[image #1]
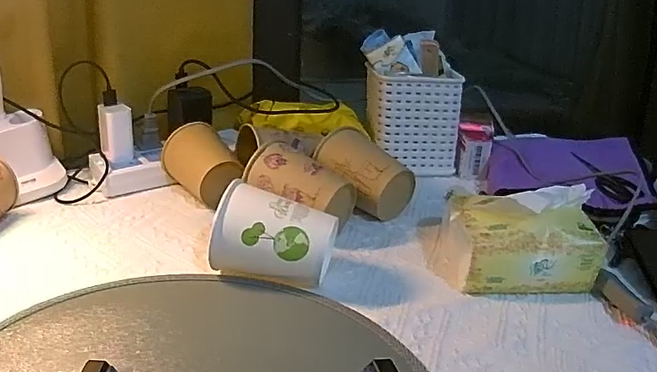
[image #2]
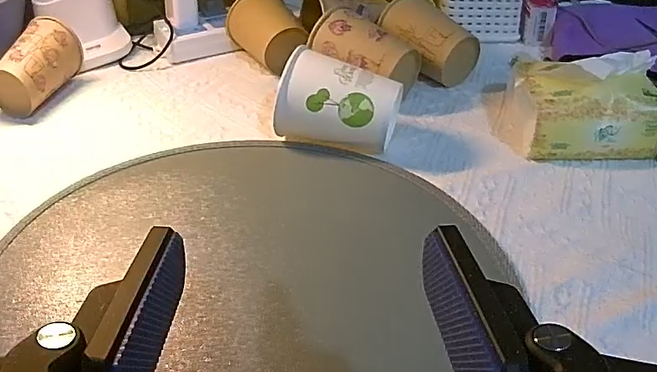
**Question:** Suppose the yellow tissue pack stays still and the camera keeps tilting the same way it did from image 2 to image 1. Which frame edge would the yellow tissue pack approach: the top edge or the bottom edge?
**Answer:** the bottom edge

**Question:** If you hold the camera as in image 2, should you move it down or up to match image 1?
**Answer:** up

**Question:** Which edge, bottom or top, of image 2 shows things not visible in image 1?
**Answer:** bottom

